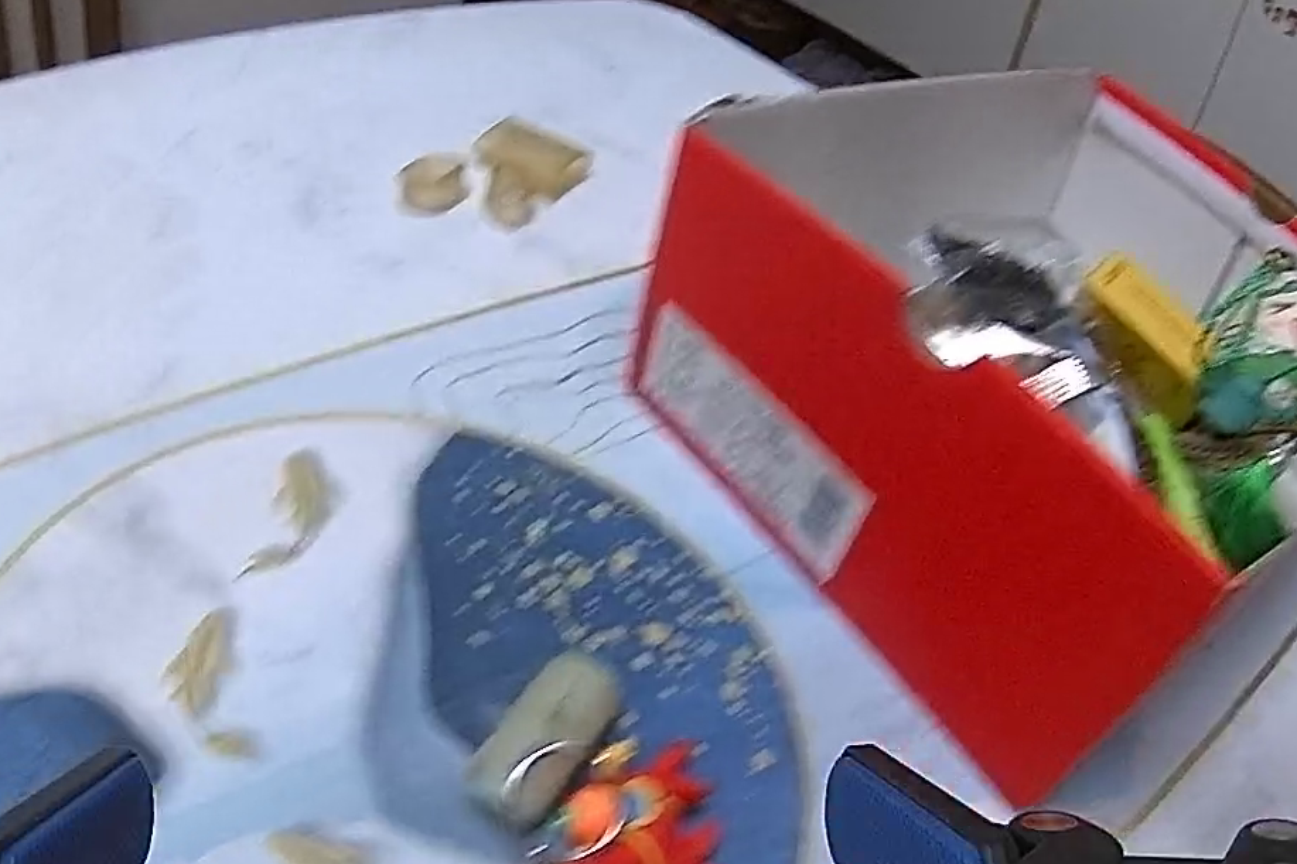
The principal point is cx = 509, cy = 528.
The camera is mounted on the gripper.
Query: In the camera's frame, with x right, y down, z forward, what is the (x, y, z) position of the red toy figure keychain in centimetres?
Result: (3.3, 8.4, 25.2)
